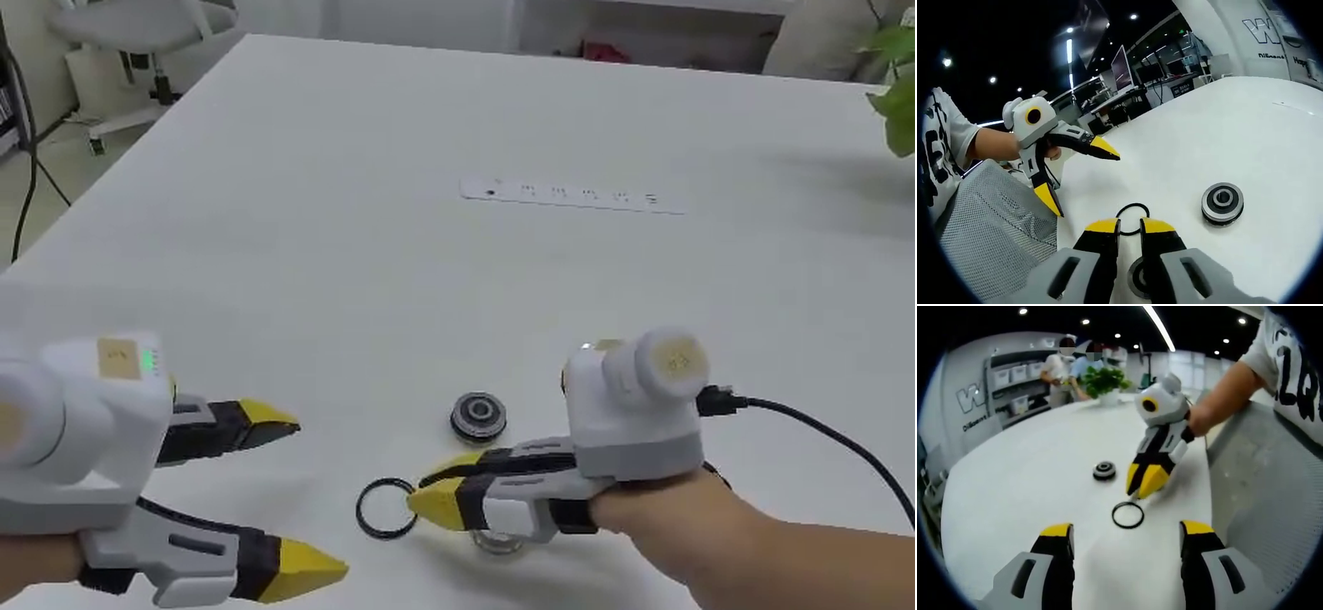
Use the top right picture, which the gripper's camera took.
Say the depth of the spot at (1206, 175). In cm, please.
14.5 centimetres
Say the depth of the spot at (1105, 194). In cm, please.
20.6 centimetres
Say the depth of the spot at (1117, 206). In cm, please.
17.2 centimetres
Say the depth of the spot at (1099, 231). In cm, please.
8.0 centimetres
